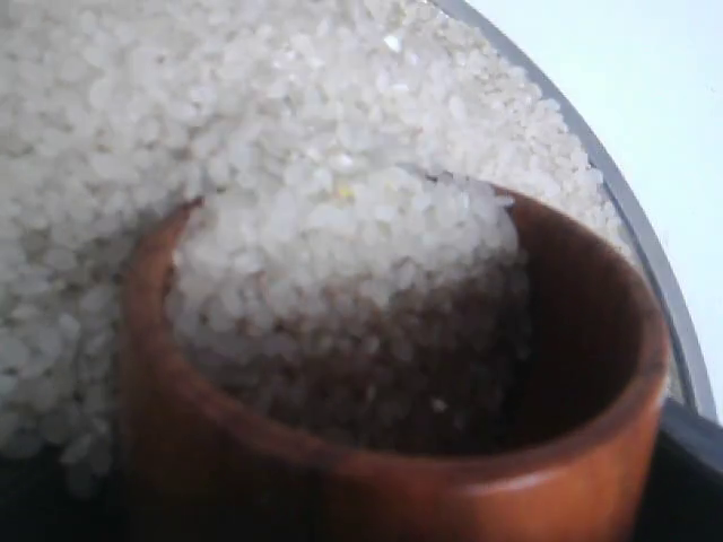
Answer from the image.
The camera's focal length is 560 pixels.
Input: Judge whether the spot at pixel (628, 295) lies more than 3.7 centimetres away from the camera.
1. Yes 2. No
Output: 1
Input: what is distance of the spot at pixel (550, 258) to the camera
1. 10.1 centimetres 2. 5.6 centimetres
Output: 1
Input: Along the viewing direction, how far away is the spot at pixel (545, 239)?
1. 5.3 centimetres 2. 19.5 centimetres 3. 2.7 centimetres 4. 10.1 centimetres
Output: 4
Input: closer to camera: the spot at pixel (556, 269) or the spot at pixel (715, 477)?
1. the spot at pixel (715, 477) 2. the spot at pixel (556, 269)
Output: 1
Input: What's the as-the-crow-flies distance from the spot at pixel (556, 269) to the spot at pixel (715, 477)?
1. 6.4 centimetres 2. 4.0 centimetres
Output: 2
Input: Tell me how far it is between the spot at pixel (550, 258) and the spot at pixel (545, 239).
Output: 0.3 centimetres
